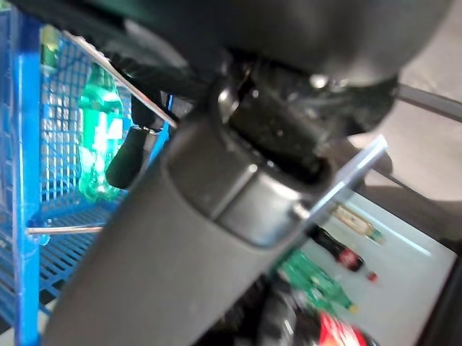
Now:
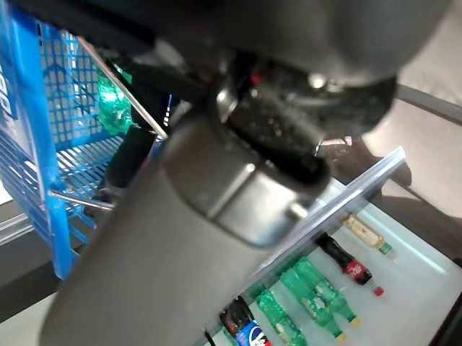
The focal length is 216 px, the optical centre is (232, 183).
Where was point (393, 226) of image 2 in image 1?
[379, 213]
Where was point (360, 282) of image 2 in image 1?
[353, 269]
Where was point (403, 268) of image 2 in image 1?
[393, 252]
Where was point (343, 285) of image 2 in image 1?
[338, 273]
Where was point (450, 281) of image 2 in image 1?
[436, 262]
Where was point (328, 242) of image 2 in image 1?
[320, 233]
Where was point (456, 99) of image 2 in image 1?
[430, 88]
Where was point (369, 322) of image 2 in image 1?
[366, 308]
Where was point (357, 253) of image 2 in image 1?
[348, 241]
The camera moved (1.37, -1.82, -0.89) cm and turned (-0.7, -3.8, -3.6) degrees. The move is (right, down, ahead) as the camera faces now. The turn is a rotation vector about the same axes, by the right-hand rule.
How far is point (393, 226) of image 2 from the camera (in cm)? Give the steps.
In image 1: (379, 213)
Lens distortion: small
Without the rotation = (379, 213) rotated by (0.7, 3.8, 3.6) degrees = (398, 222)
Parallax in x = 398 - 393 = 5 px, too small to triangulate
Depth ≈ 82.2 cm
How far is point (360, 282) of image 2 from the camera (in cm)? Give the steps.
In image 1: (353, 269)
Lens distortion: small
Without the rotation = (353, 269) rotated by (0.7, 3.8, 3.6) degrees = (366, 277)
Parallax in x = 366 - 360 = 6 px, too small to triangulate
Depth ≈ 68.7 cm
